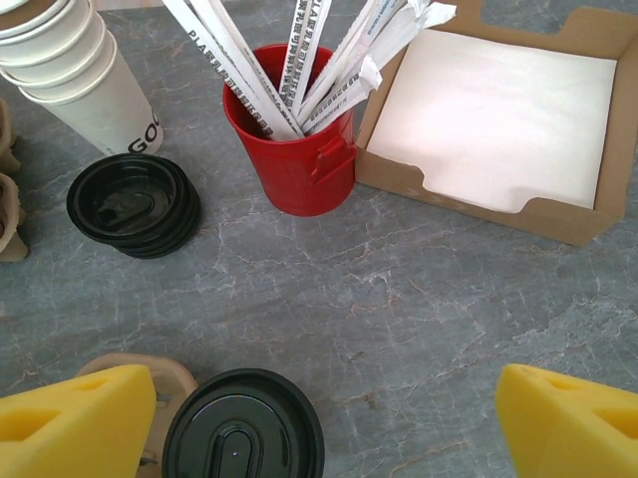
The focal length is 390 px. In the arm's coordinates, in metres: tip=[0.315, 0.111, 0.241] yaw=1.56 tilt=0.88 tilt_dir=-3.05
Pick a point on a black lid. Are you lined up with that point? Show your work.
Black lid: at (249, 425)
Spot straight below the gripper: (362, 401)
Gap right in the picture ≈ -0.056 m
Gap up in the picture ≈ -0.014 m
Picture right, in the arm's axes = (cos(yaw), sin(yaw)) = (cos(1.56), sin(1.56)) = (0.011, 1.000)
Picture up, in the arm's axes = (-sin(yaw), cos(yaw)) = (-1.000, 0.011)
Move = gap right × picture right + gap up × picture up = -0.056 × (0.011, 1.000) + (-0.014) × (-1.000, 0.011) = (0.013, -0.056) m
New position = tip + move = (0.315, 0.111) + (0.013, -0.056) = (0.328, 0.055) m
Length of the move = √(0.013² + (-0.056)²) = 0.057 m
Lined up (within 0.02 m)? 0.057 ≥ 0.02, so no
